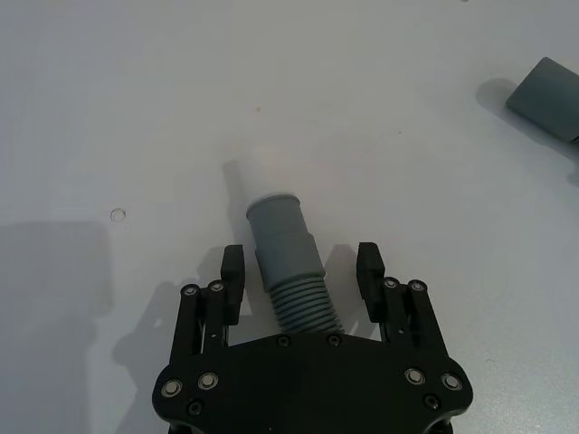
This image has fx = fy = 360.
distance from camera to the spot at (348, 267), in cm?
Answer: 17.3 cm
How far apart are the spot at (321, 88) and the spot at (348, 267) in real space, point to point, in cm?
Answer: 10.4 cm
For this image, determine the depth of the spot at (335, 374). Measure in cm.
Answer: 10.9 cm
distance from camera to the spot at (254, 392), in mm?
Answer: 104 mm
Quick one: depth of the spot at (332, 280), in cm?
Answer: 17.1 cm
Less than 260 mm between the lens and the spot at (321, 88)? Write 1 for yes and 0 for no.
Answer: 1
